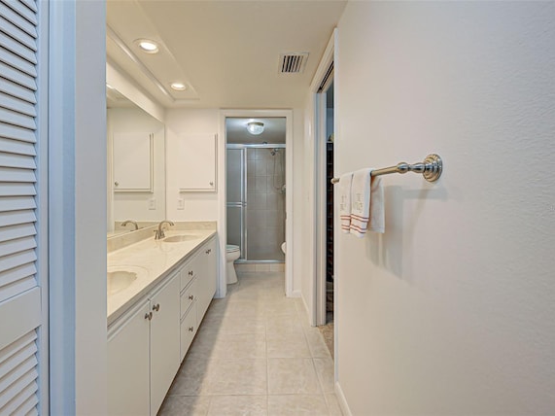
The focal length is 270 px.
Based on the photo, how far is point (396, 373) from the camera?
0.95 meters

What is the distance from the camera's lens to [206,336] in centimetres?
232

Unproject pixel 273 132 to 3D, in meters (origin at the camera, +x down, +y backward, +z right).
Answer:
(-1.22, -4.42, -0.07)

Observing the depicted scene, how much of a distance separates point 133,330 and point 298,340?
155 cm

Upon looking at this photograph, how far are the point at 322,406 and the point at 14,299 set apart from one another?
64.5 inches

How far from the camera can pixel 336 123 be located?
166 cm

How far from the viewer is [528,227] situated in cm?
48

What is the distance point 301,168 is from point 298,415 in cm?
236

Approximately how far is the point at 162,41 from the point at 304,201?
1.99 metres

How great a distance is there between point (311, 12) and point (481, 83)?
4.21 feet

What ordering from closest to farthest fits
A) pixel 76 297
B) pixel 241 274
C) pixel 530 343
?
1. pixel 530 343
2. pixel 76 297
3. pixel 241 274

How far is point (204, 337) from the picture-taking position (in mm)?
2300

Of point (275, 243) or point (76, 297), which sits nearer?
point (76, 297)

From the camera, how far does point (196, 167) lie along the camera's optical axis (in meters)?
3.16

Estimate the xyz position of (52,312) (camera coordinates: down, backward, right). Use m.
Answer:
(0.22, -0.56, -0.47)

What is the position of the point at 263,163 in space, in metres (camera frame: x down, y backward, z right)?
(-0.76, -4.71, -0.24)

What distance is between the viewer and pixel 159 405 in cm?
139

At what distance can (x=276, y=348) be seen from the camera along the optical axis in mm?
2163

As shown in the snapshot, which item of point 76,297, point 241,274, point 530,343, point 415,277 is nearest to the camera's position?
point 530,343

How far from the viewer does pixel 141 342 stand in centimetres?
116

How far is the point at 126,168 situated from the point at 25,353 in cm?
215

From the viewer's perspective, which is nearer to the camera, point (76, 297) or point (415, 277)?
point (76, 297)

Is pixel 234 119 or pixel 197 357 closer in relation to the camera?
pixel 197 357
